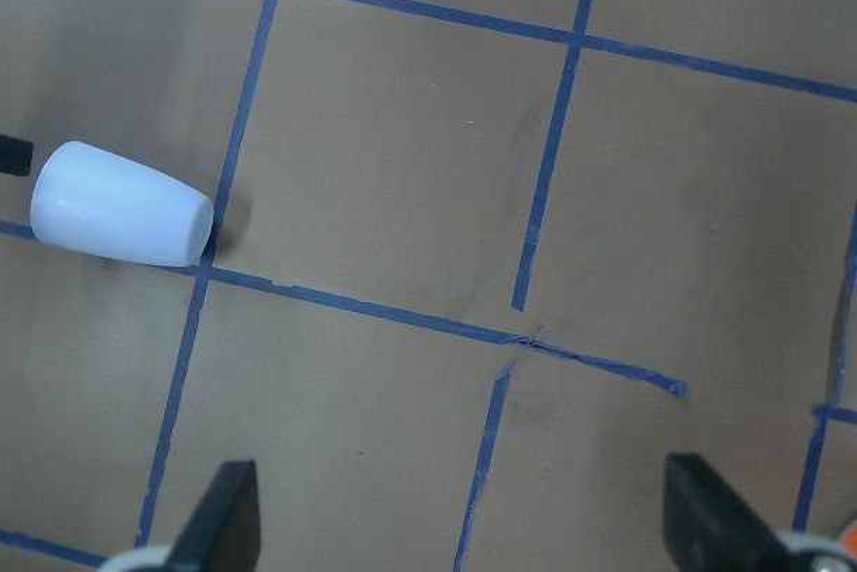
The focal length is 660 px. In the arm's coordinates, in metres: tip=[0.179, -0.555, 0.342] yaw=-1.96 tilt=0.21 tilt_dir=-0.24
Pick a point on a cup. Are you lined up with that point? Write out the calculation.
Cup: pixel (102, 204)
Spot straight below the gripper: (444, 358)
Offset right in the picture: about -0.232 m
Offset up in the picture: about 0.115 m
Picture right, in the arm's axes = (cos(yaw), sin(yaw)) = (cos(-1.96), sin(-1.96)) = (-0.379, -0.925)
Picture up, in the arm's axes = (-sin(yaw), cos(yaw)) = (0.925, -0.379)
Move = offset right * picture right + offset up * picture up = -0.232 * (-0.379, -0.925) + 0.115 * (0.925, -0.379) = (0.194, 0.171) m
Goal = tip + move = (0.179, -0.555) + (0.194, 0.171) = (0.373, -0.384) m
Length of the move = sqrt(0.194^2 + 0.171^2) = 0.259 m
Lined up (within 0.02 m)? 0.259 >= 0.02, so no
